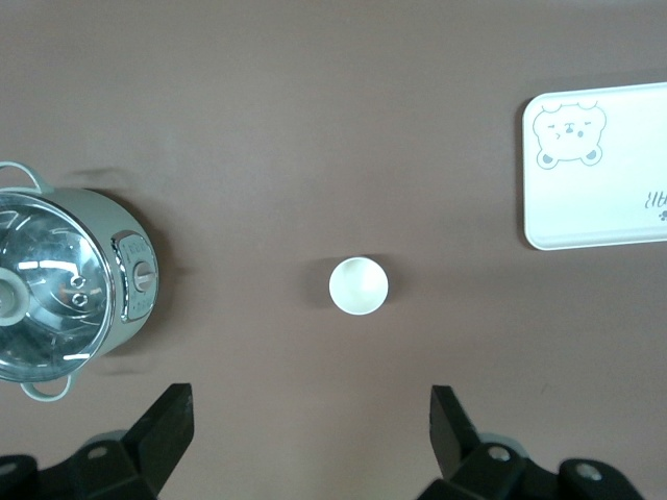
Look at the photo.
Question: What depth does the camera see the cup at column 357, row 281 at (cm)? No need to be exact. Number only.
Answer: 53

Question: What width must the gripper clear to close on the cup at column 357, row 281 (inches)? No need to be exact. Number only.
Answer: 3

